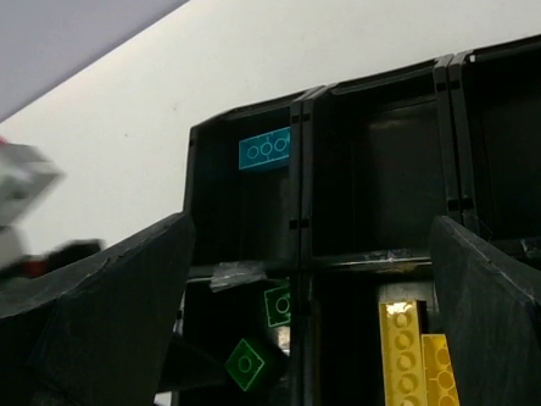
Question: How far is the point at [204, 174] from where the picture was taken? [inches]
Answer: 17.9 inches.

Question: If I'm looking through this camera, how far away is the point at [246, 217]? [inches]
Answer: Around 19.4 inches.

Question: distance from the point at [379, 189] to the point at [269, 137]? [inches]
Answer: The distance is about 4.8 inches.

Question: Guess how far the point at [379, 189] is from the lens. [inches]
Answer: Roughly 16.8 inches.

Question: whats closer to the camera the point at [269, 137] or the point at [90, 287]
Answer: The point at [90, 287], it seems.

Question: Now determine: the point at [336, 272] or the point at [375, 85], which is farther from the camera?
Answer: It's the point at [375, 85].

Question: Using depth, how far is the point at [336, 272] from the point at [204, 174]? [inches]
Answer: Just about 6.8 inches.

